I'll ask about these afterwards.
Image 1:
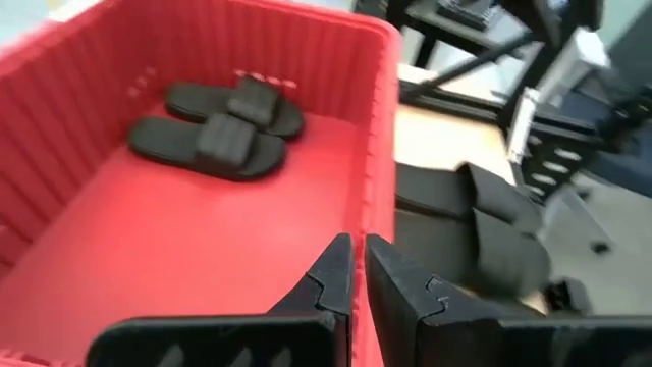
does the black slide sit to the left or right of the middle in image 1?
Left
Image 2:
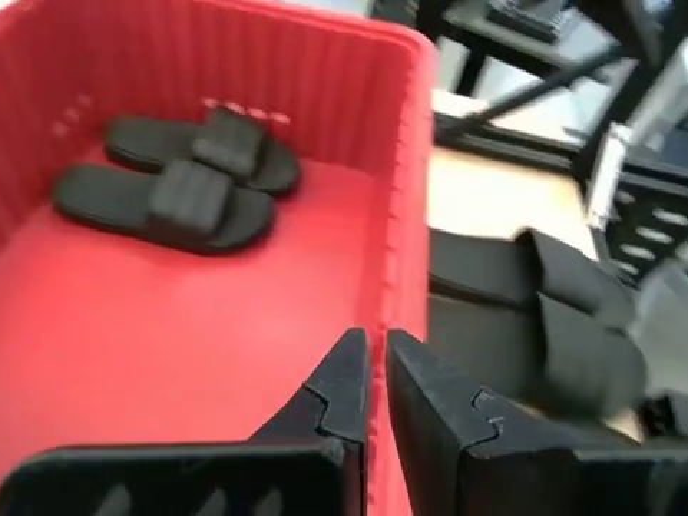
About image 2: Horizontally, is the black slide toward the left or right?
Left
